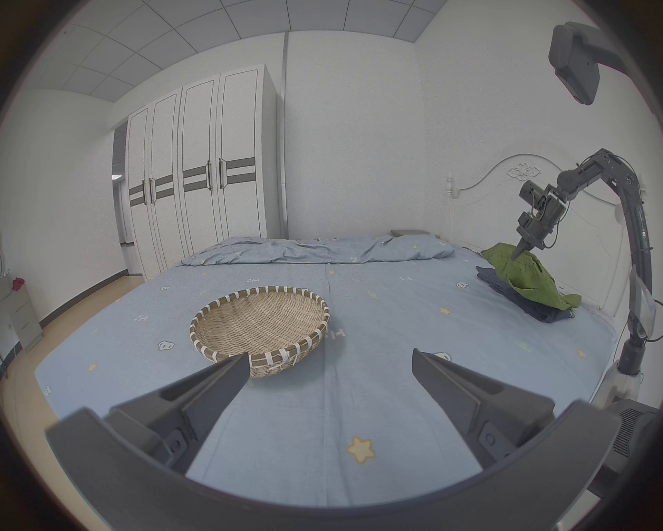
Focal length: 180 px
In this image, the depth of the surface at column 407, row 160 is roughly 1.69 m.
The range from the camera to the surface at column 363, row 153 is 1.65 m.
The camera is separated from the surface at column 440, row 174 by 1.41 m.
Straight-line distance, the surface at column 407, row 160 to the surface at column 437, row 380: 2.15 m.
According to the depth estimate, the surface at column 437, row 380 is 0.07 m from the camera.
